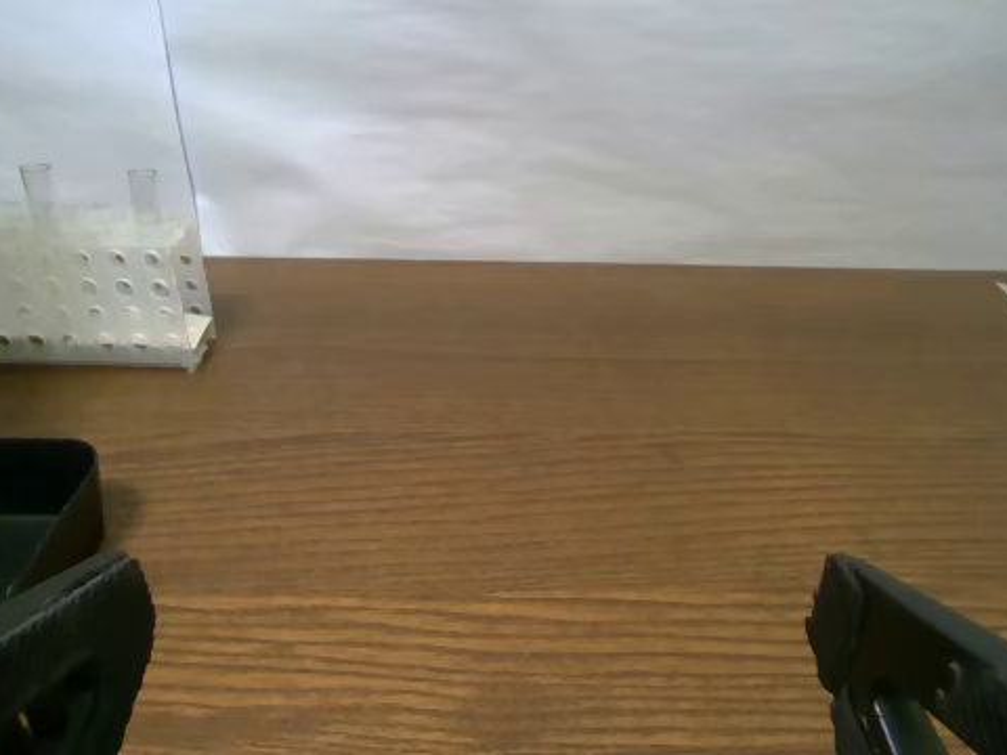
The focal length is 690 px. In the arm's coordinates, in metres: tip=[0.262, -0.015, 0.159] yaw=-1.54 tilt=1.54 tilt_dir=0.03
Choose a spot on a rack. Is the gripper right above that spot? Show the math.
Rack: at (43, 294)
Going straight down, the gripper lands: below the picture
Gap right in the picture: about -0.273 m
Gap up in the picture: about 0.322 m
Picture right, in the arm's axes = (cos(yaw), sin(yaw)) = (cos(-1.54), sin(-1.54)) = (0.031, -1.000)
Picture up, in the arm's axes = (-sin(yaw), cos(yaw)) = (1.000, 0.031)
Move = gap right * picture right + gap up * picture up = -0.273 * (0.031, -1.000) + 0.322 * (1.000, 0.031) = (0.314, 0.283) m
Target = tip + move = (0.262, -0.015) + (0.314, 0.283) = (0.576, 0.268) m
Distance to move = sqrt(0.314^2 + 0.283^2) = 0.423 m
Lined up (within 0.02 m)? 0.423 >= 0.02, so no
